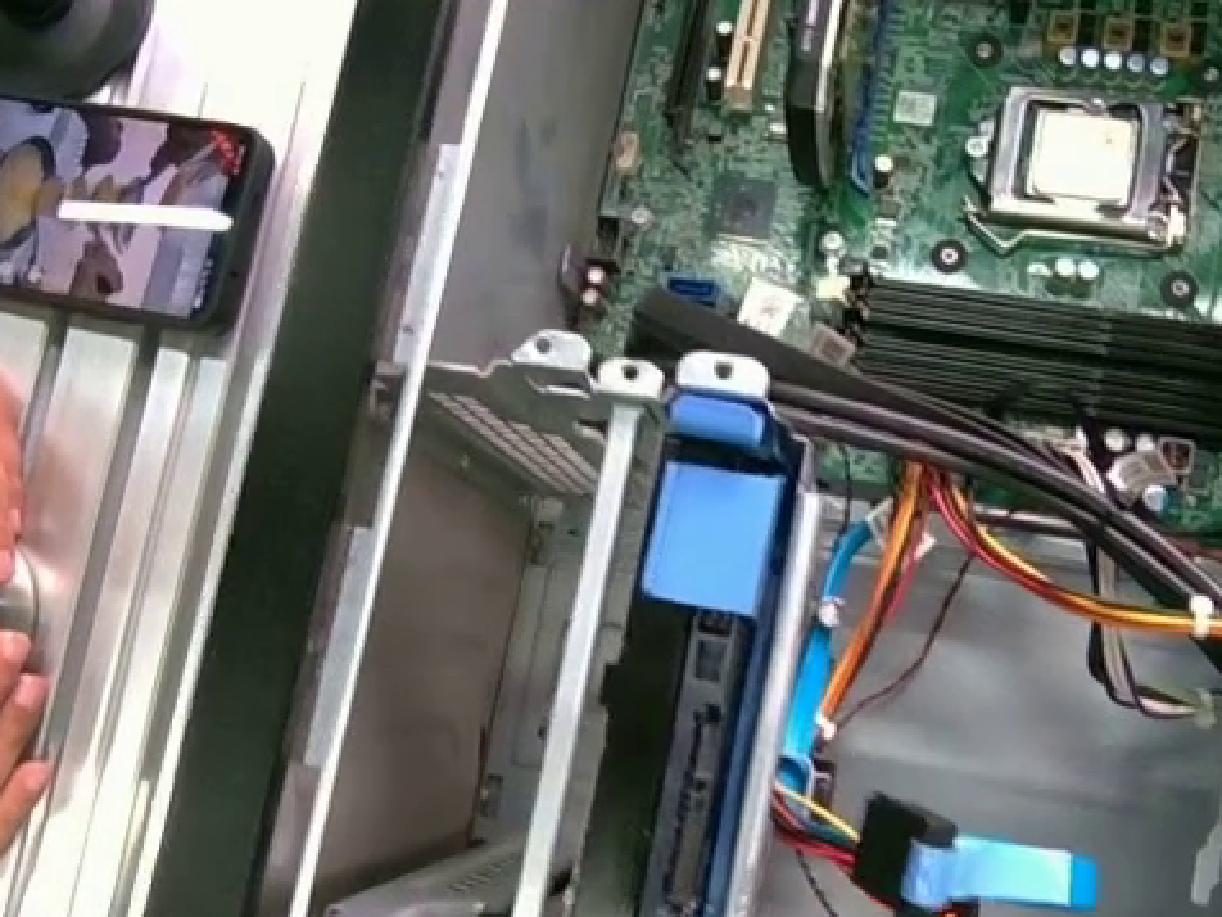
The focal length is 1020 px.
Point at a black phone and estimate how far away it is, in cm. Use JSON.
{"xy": [96, 209], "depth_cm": 37.9}
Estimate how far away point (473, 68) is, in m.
0.197
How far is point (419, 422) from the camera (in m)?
0.240
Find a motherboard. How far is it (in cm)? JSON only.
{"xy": [1038, 191], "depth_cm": 33.2}
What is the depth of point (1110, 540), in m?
0.261
